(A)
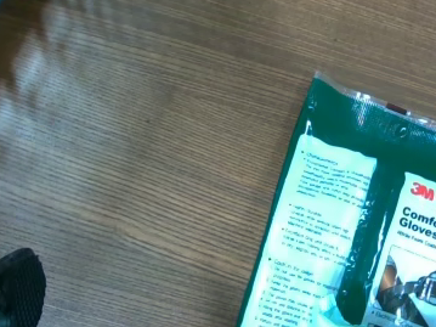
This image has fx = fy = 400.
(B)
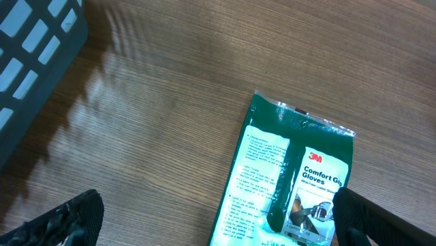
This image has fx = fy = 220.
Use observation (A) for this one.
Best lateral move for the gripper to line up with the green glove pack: right.
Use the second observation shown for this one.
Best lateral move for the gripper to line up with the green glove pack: right.
